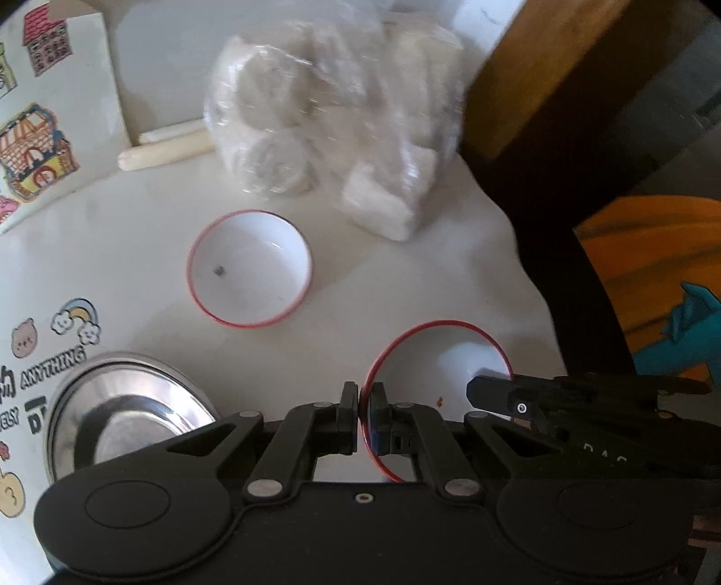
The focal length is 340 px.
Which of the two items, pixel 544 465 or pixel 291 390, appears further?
pixel 291 390

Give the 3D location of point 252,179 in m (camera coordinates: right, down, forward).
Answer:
(-0.094, -0.110, 0.247)

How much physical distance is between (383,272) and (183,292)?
0.172m

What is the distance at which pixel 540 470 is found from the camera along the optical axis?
0.061 m

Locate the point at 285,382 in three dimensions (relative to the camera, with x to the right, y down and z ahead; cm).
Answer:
(-6.2, 5.3, 24.7)

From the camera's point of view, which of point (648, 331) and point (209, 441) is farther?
point (648, 331)

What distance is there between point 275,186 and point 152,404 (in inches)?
7.91

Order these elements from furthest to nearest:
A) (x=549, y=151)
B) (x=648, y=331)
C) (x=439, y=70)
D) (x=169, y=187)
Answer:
(x=648, y=331) → (x=549, y=151) → (x=169, y=187) → (x=439, y=70)

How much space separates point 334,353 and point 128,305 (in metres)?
0.181

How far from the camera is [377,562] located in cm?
4.2

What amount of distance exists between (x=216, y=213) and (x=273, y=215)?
0.070m

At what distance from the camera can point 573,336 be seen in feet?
1.574

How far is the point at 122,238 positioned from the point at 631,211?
658 millimetres

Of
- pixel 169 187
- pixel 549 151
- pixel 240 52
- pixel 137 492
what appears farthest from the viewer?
pixel 549 151

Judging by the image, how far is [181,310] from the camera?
24.0 centimetres

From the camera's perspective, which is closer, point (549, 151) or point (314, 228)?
point (314, 228)

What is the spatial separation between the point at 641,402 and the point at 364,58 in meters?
0.264

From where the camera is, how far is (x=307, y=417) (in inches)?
3.78

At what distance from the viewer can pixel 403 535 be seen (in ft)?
0.156

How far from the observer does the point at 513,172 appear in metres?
0.378

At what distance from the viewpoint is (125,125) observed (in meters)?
0.214

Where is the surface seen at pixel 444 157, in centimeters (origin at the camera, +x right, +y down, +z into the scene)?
(6.2, -12.5, 24.1)

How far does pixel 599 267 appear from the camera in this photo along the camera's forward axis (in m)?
0.489
